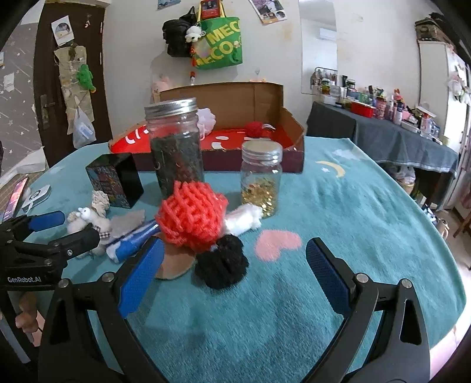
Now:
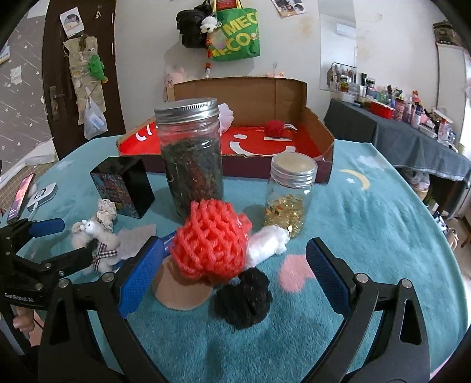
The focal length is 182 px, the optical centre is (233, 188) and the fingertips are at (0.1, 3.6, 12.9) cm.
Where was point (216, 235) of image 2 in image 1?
[194, 203]
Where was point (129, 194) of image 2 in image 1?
[121, 184]
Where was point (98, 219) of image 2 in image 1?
[93, 207]
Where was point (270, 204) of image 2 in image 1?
[245, 186]
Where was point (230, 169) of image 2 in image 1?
[211, 164]
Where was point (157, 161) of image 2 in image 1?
[147, 160]
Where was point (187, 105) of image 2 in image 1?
[171, 102]
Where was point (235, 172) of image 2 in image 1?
[215, 166]
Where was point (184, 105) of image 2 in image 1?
[169, 102]
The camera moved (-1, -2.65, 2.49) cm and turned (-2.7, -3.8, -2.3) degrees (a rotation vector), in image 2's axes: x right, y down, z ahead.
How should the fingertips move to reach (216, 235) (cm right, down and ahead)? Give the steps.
Same point in image 1: (194, 203)
Lens distortion: small
With the camera's turn undone = (194, 203) rotated by (2.7, 3.8, 2.3) degrees = (206, 193)
Shift in y = 193 - 235 = -42 px
Pixels from centre = 193 - 188 = 5 px
Depth = (focal length × move down - pixels from centre × move ahead) / shift = (182 × (-2.65) - 5 × 2.49) / (-42) = (-482.3 - 12.45) / (-42) = -494.75 / (-42) = 11.8 cm
Right of the camera ≈ -1.2 cm
Down from the camera ≈ 3.2 cm
From the fingertips = (right, down, depth) - fingertips = (-1.2, 3.2, 11.8) - (0.1, 3.6, 12.9) = (-1.3, -0.4, -1.1) cm
Would the fingertips close on that exact spot? yes
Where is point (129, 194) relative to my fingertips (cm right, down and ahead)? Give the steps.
Same point in image 1: (121, 184)
Lens distortion: too large to triangulate
Depth ≈ 18.1 cm
Right of the camera ≈ -11.8 cm
Down from the camera ≈ 0.7 cm
From the fingertips = (right, down, depth) - fingertips = (-11.8, 0.7, 18.1) - (0.1, 3.6, 12.9) = (-11.9, -2.9, 5.2) cm
Would the fingertips close on that exact spot? no
